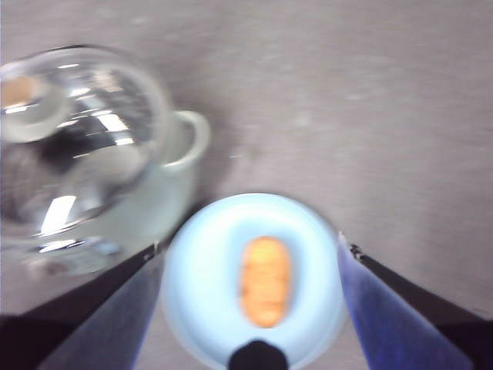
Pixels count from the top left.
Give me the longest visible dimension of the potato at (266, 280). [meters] 0.088 m end to end.
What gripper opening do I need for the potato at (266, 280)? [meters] 0.050 m or so.
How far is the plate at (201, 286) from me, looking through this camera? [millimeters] It's 402 mm away.
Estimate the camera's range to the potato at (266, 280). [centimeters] Maybe 34.7 cm.
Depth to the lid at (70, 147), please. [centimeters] The depth is 46.8 cm.
